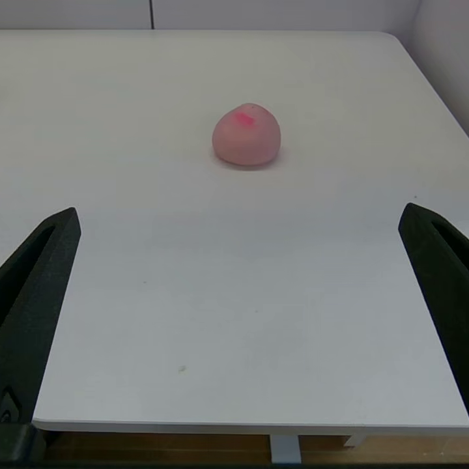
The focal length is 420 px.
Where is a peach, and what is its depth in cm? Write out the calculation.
Position in the image: (247, 134)
Opposite edges: (212, 135), (281, 135)
Apparent size = 281 − 212 = 69 px
Real size ≈ 6.2 cm
Depth = focal length × real size ÷ apparent size = 420 × 6.2 ÷ 69 = 37.7 cm
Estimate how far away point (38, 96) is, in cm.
48.7
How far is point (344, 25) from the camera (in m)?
0.600
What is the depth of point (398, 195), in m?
0.366
